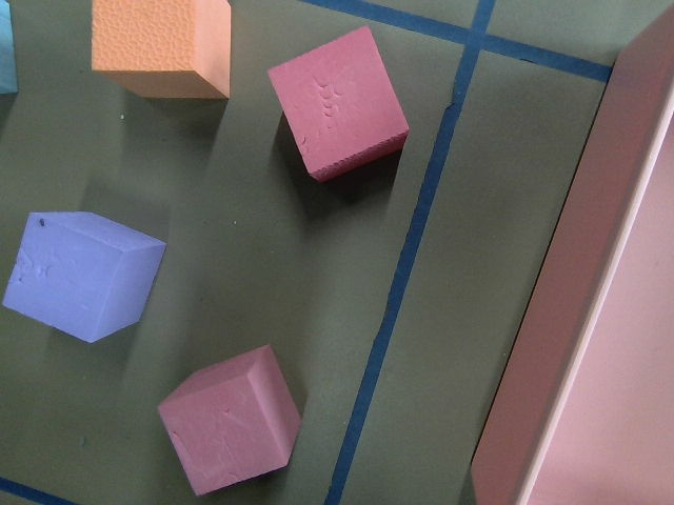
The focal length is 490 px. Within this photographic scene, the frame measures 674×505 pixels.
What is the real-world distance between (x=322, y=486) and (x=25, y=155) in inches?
11.77

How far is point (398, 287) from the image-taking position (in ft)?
1.027

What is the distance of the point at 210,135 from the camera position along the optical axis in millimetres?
313

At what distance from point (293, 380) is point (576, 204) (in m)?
0.206

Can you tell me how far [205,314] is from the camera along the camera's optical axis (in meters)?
0.325

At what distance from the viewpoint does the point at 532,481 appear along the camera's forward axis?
21.7 centimetres

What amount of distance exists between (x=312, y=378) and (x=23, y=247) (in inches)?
7.40

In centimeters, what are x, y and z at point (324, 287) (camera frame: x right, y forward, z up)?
(-0.8, 31.7, -2.4)

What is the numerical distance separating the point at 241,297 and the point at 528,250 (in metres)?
0.186

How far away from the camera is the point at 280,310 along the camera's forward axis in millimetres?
320

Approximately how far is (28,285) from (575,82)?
0.341 metres

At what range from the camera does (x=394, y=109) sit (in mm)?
249

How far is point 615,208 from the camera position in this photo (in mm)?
221

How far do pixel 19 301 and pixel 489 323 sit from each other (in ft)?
0.919

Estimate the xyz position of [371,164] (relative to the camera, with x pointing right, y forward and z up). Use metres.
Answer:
(0.021, 0.306, 0.054)

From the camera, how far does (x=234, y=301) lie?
322 mm

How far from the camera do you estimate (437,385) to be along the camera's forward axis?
317 millimetres

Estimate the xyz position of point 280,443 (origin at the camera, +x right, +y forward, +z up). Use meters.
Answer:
(-0.032, 0.277, -0.110)
